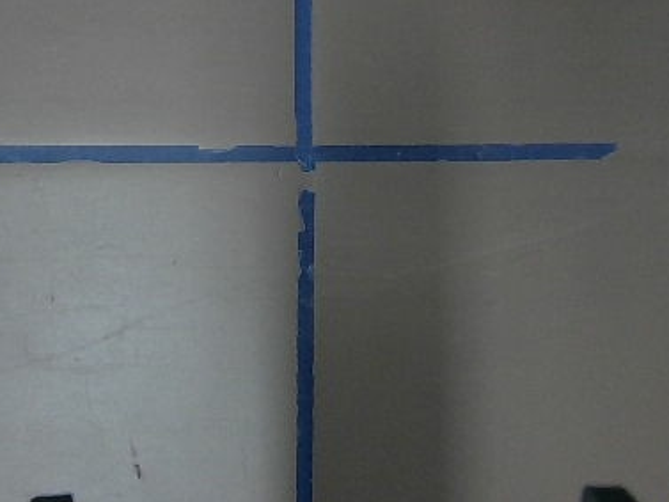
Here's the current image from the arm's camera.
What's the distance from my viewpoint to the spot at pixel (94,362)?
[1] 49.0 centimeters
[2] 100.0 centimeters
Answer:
1
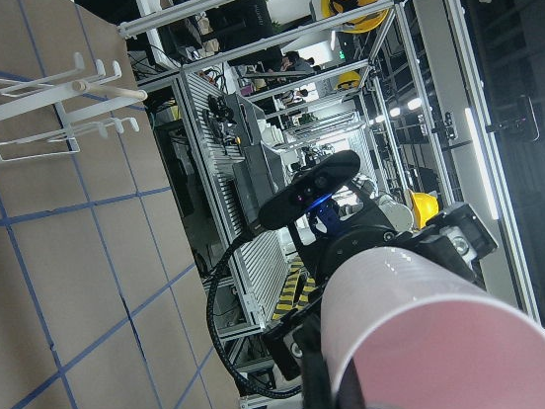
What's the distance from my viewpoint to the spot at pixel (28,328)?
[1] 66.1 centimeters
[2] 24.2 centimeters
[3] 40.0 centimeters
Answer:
1
